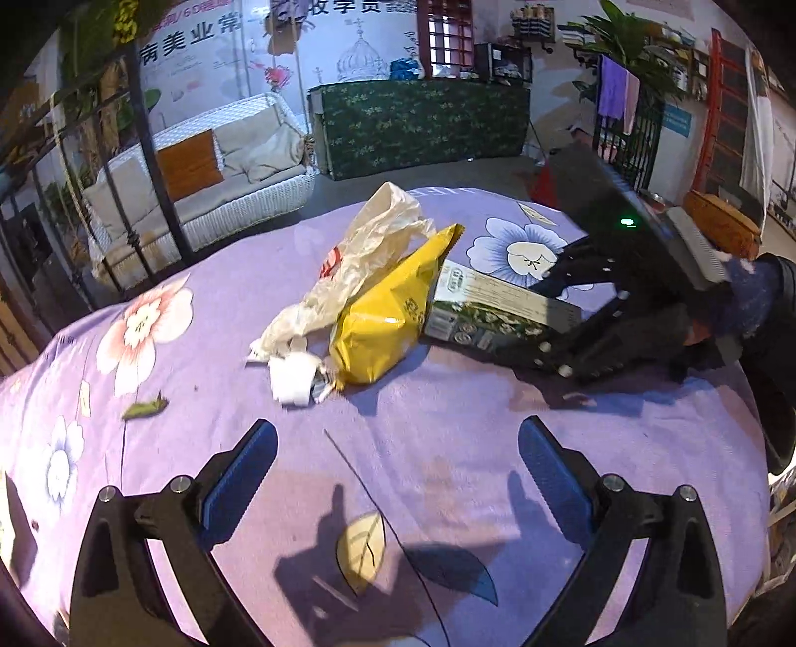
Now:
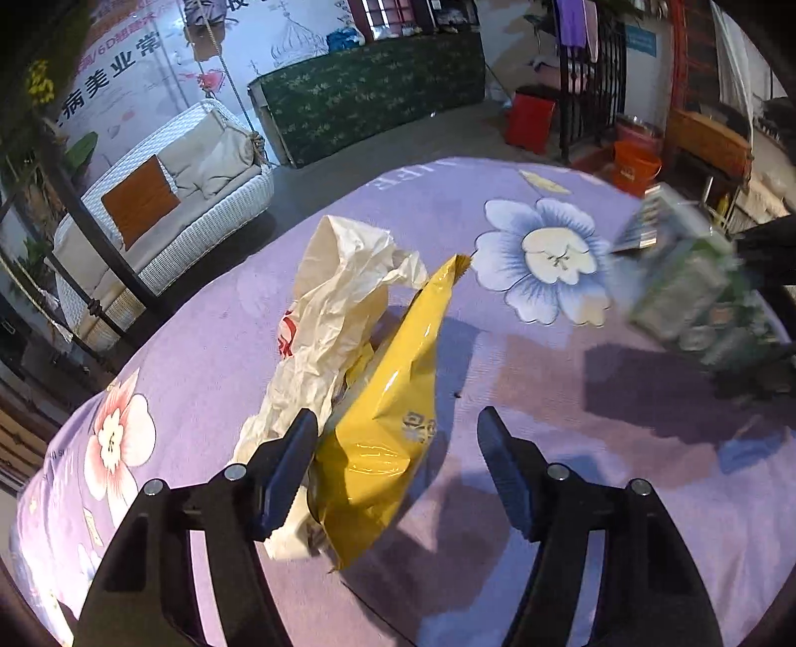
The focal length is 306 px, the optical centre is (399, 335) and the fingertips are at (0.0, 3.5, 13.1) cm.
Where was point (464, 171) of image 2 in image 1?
[478, 197]
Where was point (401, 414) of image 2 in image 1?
[405, 296]
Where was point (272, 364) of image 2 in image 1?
[312, 283]
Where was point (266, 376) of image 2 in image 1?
[306, 289]
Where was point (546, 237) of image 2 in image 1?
[526, 247]
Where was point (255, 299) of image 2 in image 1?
[307, 244]
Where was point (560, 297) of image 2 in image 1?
[528, 285]
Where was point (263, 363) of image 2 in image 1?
[304, 282]
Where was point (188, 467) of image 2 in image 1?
[213, 344]
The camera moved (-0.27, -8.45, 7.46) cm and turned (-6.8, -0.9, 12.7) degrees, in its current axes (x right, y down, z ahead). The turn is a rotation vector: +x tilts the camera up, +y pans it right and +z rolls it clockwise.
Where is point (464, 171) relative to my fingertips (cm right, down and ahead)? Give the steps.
Match in image 1: (478, 197)
Lens distortion: significant, but it mostly cancels in the depth
Corrected for the turn = (478, 197) rotated by (6.8, 0.9, -12.7) degrees = (450, 134)
Parallax in y = 134 - 171 = -37 px
Pixels from centre = 134 - 335 = -201 px
Depth = (focal length * move down - pixels from centre * move ahead) / parallax = (306 * (-8.45) - (-201) * 7.46) / (-37) = (-2585.7 - (-1499.46)) / (-37) = -1086.24 / (-37) = 29.4 cm
Right of the camera ≈ 7.1 cm
Down from the camera ≈ -17.8 cm
From the fingertips = (right, down, depth) - fingertips = (7.1, -17.8, 29.4) - (0.0, 3.5, 13.1) = (7.1, -21.3, 16.3) cm
Between the fingers? no
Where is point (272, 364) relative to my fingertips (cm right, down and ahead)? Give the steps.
Match in image 1: (312, 283)
Lens distortion: small
Corrected for the turn = (312, 283) rotated by (6.8, 0.9, -12.7) degrees = (302, 266)
Parallax in y = 266 - 364 = -98 px
Pixels from centre = 266 - 335 = -69 px
Depth = (focal length * move down - pixels from centre * move ahead) / parallax = (306 * (-8.45) - (-69) * 7.46) / (-98) = (-2585.7 - (-514.74)) / (-98) = -2070.96 / (-98) = 21.1 cm
Right of the camera ≈ -9.4 cm
Down from the camera ≈ 2.1 cm
From the fingertips = (right, down, depth) - fingertips = (-9.4, 2.1, 21.1) - (0.0, 3.5, 13.1) = (-9.4, -1.4, 8.0) cm
Between the fingers? no
